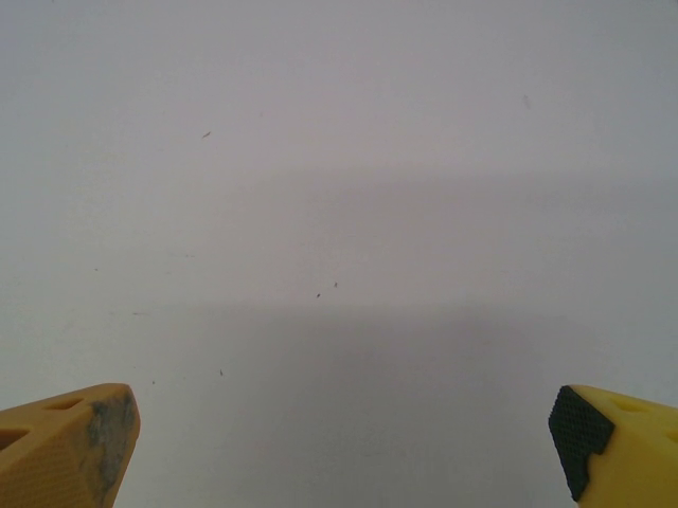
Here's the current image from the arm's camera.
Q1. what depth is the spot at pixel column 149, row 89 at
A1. 27.6 centimetres or so.

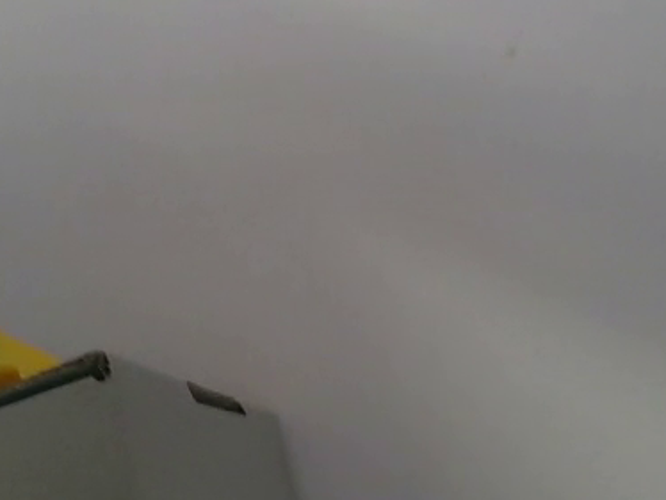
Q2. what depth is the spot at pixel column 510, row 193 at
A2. 20.8 centimetres or so.

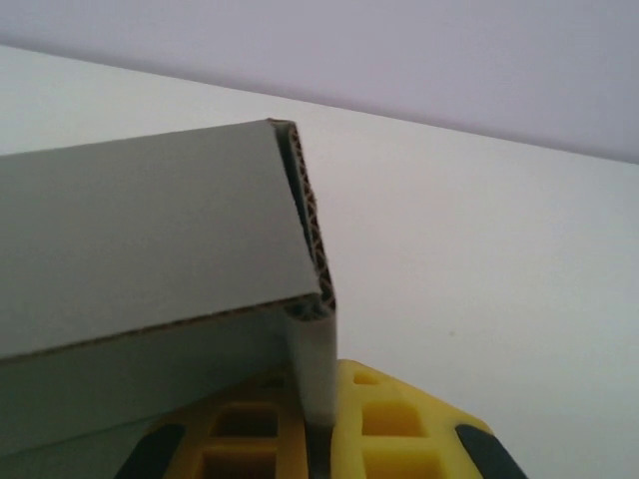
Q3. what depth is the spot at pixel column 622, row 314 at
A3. 36.4 centimetres or so.

